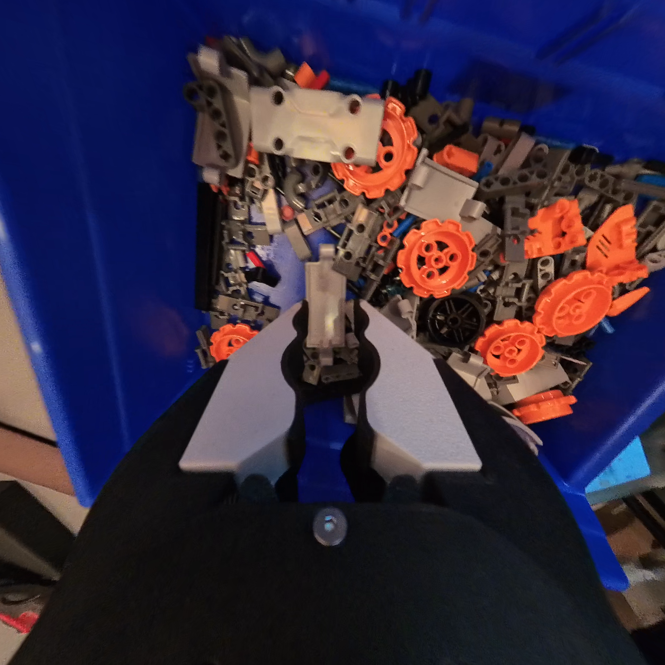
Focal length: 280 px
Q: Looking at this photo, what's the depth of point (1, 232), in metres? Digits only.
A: 0.073
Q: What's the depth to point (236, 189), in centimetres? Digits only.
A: 14.9
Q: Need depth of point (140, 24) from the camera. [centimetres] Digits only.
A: 9.7
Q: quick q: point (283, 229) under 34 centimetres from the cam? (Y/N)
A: Y
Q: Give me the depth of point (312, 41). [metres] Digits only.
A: 0.112
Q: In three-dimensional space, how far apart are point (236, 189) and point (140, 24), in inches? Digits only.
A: 2.5
